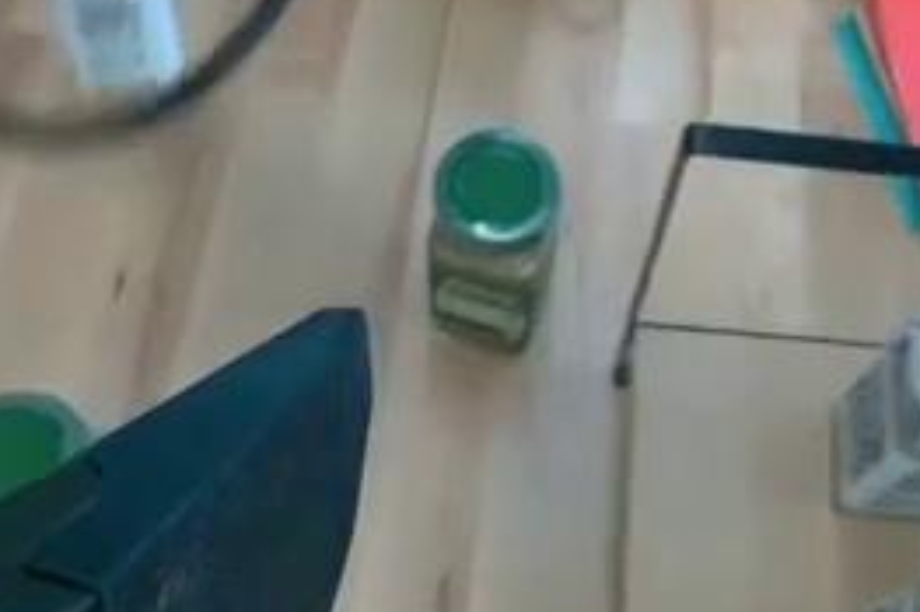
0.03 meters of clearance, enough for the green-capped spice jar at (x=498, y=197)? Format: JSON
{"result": false}

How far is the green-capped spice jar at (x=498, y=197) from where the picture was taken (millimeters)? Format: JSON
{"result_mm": 393}

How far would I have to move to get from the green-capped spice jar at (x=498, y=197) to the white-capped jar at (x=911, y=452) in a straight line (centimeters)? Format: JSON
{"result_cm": 15.7}

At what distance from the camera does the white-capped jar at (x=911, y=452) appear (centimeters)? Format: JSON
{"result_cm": 34.6}

